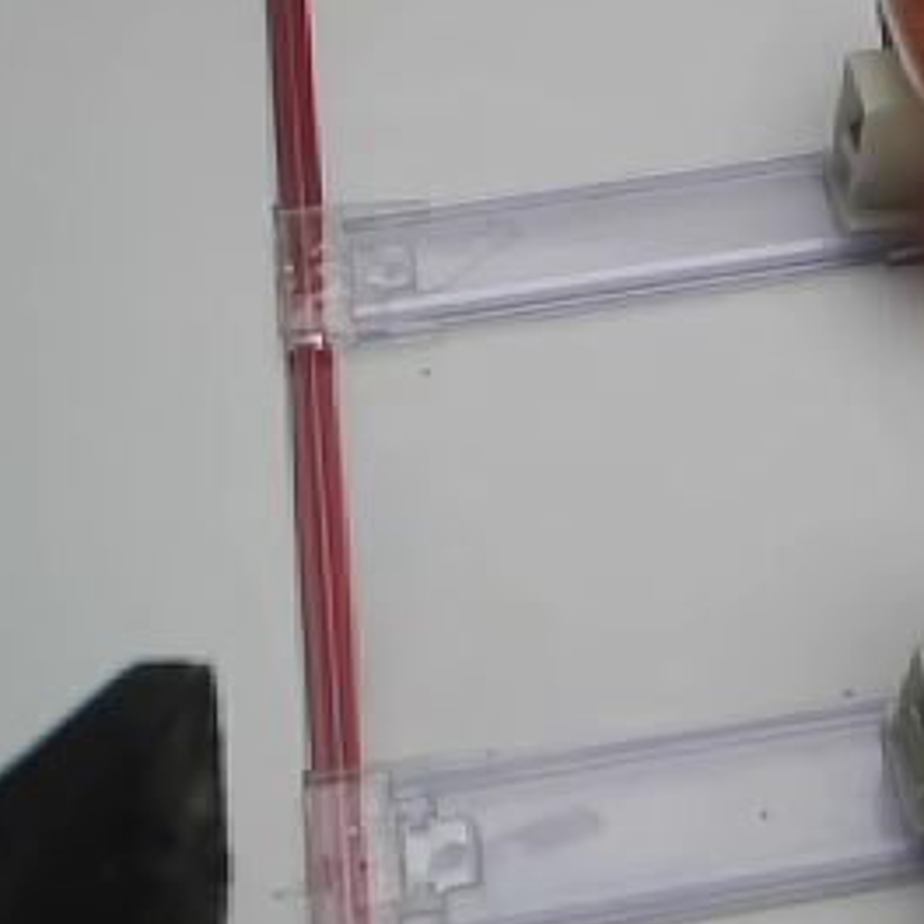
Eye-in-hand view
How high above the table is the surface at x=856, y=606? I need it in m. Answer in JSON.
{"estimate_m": 0.000}
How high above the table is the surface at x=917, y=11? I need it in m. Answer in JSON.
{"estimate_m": 0.059}
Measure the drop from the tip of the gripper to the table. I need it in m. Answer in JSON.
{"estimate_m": 0.208}
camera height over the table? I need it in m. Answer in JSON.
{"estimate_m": 0.325}
